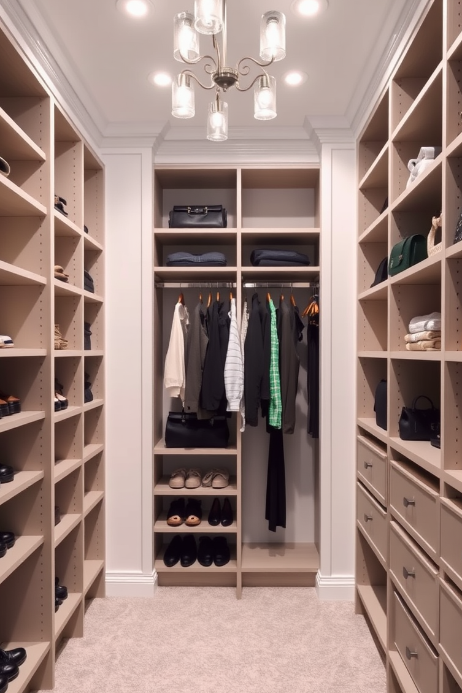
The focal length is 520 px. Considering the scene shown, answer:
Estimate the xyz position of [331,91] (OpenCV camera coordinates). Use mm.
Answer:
(496, -1256, 2557)

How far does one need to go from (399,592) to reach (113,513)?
5.40ft

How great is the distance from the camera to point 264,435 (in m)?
3.33

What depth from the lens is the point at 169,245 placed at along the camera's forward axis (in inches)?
133

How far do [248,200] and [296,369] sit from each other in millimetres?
1210

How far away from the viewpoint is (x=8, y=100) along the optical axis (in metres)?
2.19

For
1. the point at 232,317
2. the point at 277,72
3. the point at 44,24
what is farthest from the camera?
the point at 232,317

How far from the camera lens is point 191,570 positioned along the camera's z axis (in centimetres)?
294

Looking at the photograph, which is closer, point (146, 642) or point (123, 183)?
point (146, 642)

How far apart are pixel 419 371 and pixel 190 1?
1667 millimetres

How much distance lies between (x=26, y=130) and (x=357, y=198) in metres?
1.68

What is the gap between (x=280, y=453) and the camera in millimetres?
3109

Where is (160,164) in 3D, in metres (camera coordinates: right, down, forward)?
(-0.41, -1.06, 3.05)

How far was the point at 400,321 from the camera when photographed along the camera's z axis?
2.06 m

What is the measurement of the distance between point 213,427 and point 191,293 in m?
0.89

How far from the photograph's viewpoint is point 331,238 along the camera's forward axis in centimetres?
288

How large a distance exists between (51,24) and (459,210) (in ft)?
5.56

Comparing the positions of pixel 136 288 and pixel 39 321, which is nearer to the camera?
pixel 39 321

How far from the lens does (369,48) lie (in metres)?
2.20

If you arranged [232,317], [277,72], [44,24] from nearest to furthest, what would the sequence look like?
[44,24], [277,72], [232,317]

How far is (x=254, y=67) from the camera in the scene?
238cm

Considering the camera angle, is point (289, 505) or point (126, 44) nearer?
point (126, 44)

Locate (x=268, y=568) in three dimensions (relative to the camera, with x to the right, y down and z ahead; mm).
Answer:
(216, 1278, 2930)
